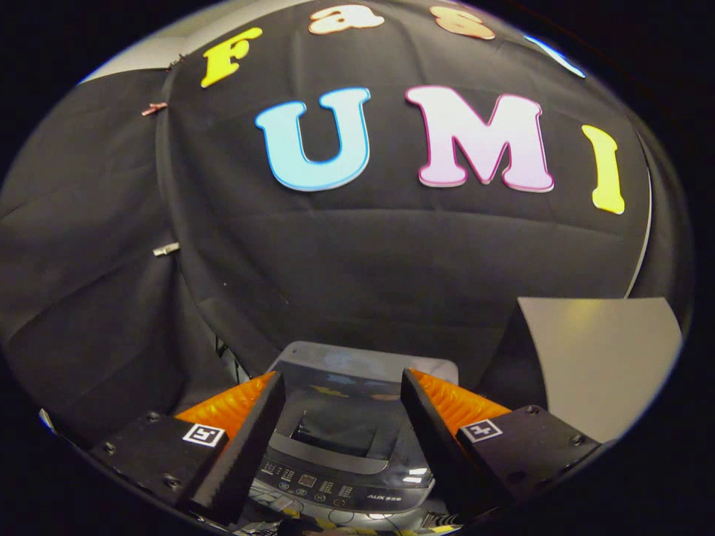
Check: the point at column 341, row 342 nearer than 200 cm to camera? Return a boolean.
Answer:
true
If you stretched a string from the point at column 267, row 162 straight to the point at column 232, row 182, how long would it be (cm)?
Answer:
14.9 cm
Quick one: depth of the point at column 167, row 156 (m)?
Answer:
0.627 m
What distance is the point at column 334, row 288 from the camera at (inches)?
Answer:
28.7 in
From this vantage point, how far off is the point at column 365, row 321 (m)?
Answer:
0.753 m
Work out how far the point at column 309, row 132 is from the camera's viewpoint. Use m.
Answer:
0.537 m
